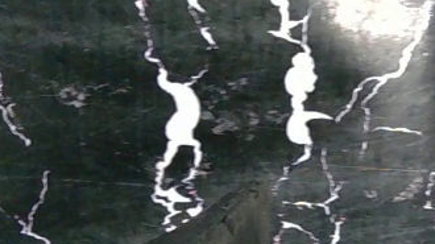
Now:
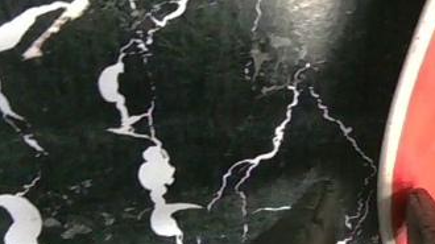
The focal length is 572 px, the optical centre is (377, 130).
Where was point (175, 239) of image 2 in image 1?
[304, 148]
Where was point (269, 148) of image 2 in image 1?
[396, 68]
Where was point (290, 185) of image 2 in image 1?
[408, 107]
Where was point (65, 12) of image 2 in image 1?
out of view
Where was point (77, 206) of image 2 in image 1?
[230, 102]
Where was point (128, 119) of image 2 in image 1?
[287, 23]
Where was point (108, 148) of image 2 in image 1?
[266, 49]
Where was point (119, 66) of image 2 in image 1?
out of view
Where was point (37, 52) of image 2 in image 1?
out of view
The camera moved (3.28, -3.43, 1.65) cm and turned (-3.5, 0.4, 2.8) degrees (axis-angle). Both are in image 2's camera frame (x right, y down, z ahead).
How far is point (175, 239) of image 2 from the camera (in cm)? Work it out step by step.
In image 1: (304, 148)
Lens distortion: small
With the camera's turn undone = (304, 148) rotated by (3.5, -0.4, -2.8) degrees = (300, 117)
Disparity in x = 300 - 175 = 125 px
Pixels from centre = 300 - 377 = -77 px
Depth = (focal length * move right - pixels from centre * move ahead) / disparity = (572 * 3.28 - (-77) * 1.65) / 125 = (1876.16 - (-127.05)) / 125 = 2003.21 / 125 = 16.0 cm
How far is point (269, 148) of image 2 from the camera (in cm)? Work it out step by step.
In image 1: (396, 68)
Lens distortion: small
With the camera's turn undone = (396, 68) rotated by (3.5, -0.4, -2.8) degrees = (388, 32)
Disparity in x = 388 - 269 = 119 px
Pixels from centre = 388 - 377 = 11 px
Depth = (focal length * move right - pixels from centre * move ahead) / disparity = (572 * 3.28 - 11 * 1.65) / 119 = (1876.16 - 18.15) / 119 = 1858.01 / 119 = 15.6 cm
